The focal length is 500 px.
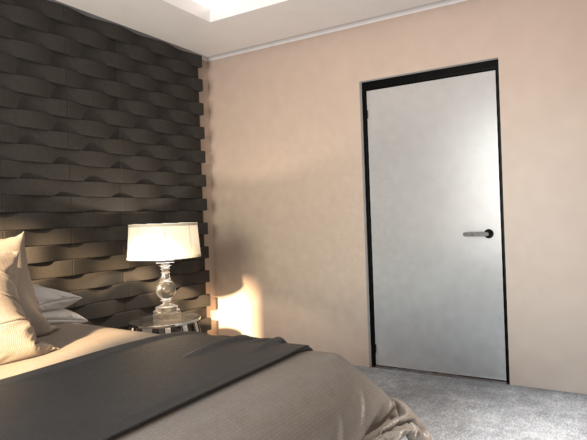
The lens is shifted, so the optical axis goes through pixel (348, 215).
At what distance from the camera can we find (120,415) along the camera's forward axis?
130 cm

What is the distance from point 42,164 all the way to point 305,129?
1.79 meters

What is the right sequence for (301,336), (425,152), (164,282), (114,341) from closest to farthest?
(114,341)
(164,282)
(425,152)
(301,336)

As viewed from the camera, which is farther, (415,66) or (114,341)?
(415,66)

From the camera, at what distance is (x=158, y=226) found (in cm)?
311

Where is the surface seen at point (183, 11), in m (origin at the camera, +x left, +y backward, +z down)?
(1.09, -3.33, -1.35)

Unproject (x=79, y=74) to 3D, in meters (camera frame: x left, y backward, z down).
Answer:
(1.74, -3.26, -0.91)

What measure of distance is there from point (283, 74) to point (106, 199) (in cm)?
163

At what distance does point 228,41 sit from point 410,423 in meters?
3.13

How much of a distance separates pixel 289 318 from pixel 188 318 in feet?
3.08

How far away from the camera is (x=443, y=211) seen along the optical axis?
3.46 metres

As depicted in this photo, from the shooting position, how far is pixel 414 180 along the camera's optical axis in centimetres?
356

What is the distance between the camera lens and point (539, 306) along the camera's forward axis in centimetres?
313

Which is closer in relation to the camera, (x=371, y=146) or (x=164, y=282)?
(x=164, y=282)

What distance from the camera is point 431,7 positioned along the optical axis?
342 cm

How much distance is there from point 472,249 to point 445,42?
1400mm

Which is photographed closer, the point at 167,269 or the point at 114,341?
the point at 114,341

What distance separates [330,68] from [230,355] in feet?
8.46

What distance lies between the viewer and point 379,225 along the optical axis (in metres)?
3.70

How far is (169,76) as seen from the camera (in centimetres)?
391

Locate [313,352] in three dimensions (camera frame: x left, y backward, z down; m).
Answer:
(0.14, -2.03, 0.55)

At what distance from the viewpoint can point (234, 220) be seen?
4.28 metres

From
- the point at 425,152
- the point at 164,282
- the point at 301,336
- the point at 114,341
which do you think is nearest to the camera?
the point at 114,341
